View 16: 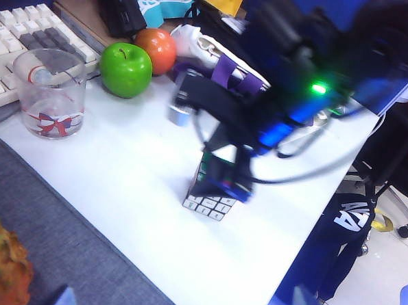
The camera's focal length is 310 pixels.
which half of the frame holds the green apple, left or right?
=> Left.
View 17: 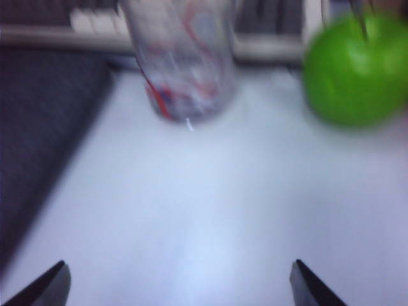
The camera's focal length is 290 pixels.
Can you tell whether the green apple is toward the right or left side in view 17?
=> Right.
